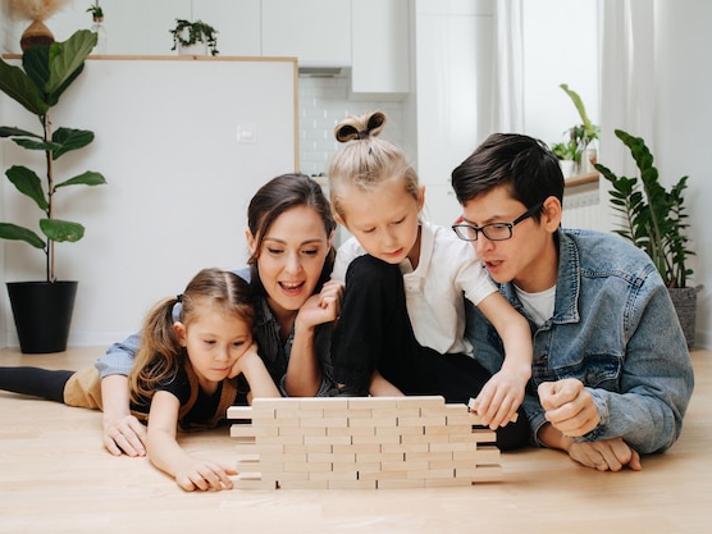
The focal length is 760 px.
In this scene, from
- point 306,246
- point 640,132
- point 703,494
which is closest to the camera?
point 703,494

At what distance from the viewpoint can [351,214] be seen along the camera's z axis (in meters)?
1.47

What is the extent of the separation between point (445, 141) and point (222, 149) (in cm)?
181

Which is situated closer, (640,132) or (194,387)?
(194,387)

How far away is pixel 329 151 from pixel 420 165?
823 millimetres

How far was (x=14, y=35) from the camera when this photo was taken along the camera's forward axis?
13.5ft

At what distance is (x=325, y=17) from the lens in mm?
5322

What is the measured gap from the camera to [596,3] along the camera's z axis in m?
4.72

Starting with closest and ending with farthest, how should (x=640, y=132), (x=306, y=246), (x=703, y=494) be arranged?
(x=703, y=494), (x=306, y=246), (x=640, y=132)

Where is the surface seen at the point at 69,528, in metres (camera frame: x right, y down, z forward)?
(-0.40, 0.37, 1.06)

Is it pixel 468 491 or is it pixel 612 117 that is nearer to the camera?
pixel 468 491

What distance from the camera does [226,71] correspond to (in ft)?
13.0

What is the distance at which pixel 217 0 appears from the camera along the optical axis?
17.4ft

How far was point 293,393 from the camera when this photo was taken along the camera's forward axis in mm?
1690

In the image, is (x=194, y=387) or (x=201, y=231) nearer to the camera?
(x=194, y=387)

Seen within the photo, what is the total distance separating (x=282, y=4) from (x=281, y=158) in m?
1.82

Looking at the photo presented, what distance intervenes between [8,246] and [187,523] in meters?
3.20

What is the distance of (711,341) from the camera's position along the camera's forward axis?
126 inches

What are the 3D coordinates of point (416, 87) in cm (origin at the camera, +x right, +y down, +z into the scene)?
(41, -122, 517)

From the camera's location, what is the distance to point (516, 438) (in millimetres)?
1515

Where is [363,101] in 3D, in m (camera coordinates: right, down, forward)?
(0.05, -1.24, 5.68)

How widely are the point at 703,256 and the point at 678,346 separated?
80.9 inches

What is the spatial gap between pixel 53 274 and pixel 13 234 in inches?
10.3
